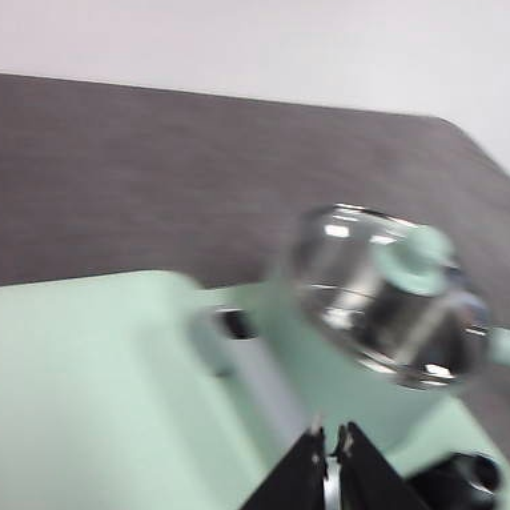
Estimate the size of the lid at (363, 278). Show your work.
Real size ≈ 13.9 cm
Endpoints: (296, 245), (486, 340)
Size in pixels = √((486 - 296)² + (340 - 245)²) = 212 px
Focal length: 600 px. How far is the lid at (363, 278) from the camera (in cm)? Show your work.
Distance = focal length · real size / size in pixels = 600 · 13.9 / 212 = 39.3 cm
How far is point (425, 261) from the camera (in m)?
0.38
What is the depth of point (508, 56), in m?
1.08
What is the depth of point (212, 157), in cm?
69.4
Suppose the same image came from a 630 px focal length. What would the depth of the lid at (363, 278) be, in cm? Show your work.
Distance = focal length · real size / size in pixels = 630 · 13.9 / 212 = 41.3 cm
